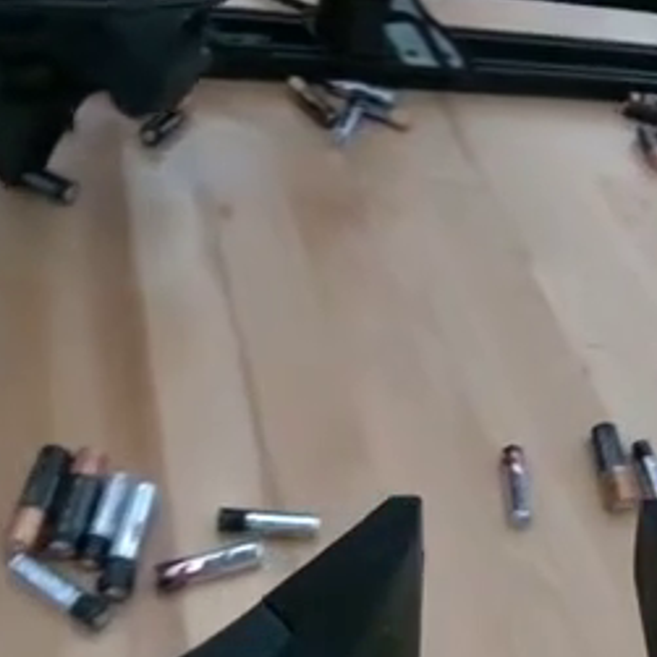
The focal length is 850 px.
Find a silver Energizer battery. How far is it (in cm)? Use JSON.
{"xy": [79, 605], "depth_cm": 31.8}
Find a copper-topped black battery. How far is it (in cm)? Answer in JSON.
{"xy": [87, 480], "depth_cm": 35.1}
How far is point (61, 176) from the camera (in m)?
0.492
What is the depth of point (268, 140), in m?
0.571
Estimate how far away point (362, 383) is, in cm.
44.1
